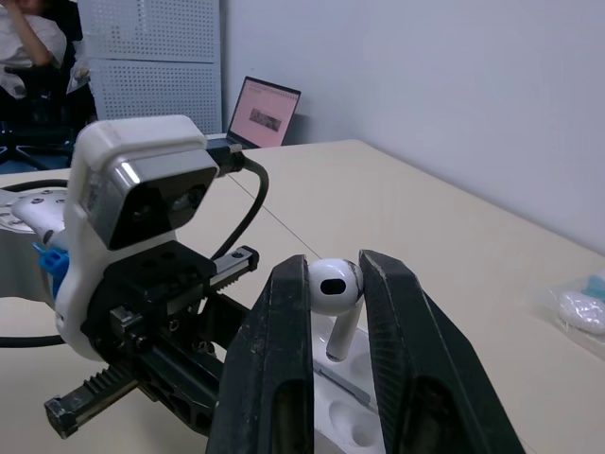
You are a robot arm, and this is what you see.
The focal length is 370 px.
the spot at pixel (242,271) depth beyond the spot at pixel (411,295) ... 0.118 metres
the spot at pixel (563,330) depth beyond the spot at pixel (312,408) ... 0.327 metres
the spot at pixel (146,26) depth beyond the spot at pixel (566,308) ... 0.898 metres
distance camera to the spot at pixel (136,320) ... 0.144 metres
